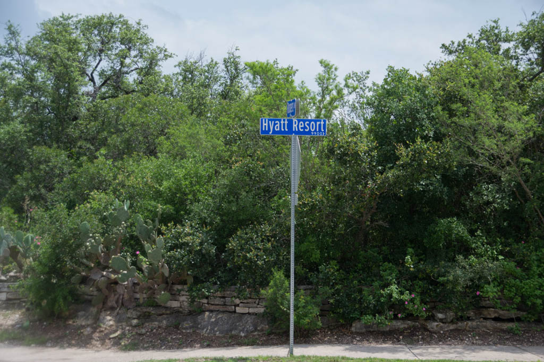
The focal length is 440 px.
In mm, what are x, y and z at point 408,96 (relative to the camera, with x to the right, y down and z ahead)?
(2932, -1805, 9531)

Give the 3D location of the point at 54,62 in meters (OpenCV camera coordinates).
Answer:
(-9.20, -5.02, 18.80)

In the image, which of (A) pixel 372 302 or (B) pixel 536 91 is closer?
(A) pixel 372 302

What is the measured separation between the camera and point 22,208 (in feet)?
53.3

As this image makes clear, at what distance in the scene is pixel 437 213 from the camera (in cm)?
950

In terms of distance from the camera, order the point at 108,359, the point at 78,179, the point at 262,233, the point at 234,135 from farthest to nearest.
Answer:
1. the point at 78,179
2. the point at 234,135
3. the point at 262,233
4. the point at 108,359

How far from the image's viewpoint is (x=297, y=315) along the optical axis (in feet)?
25.5

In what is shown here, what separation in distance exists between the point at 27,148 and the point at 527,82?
654 inches

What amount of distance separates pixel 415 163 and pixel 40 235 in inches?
313

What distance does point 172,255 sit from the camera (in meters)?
8.95

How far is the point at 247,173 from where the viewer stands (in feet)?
33.4

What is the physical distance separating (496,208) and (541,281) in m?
1.61

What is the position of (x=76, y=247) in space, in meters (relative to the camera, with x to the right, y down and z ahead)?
(-4.17, 1.42, 9.50)

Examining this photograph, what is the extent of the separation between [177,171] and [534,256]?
298 inches

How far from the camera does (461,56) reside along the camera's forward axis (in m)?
10.2

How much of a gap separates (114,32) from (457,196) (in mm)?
19685

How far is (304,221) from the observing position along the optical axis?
351 inches

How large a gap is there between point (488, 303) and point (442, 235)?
1489mm

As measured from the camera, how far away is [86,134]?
18719 mm

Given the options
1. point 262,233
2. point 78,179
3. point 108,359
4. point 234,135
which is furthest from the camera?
point 78,179

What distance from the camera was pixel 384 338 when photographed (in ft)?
26.0

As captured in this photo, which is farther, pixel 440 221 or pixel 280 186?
pixel 280 186
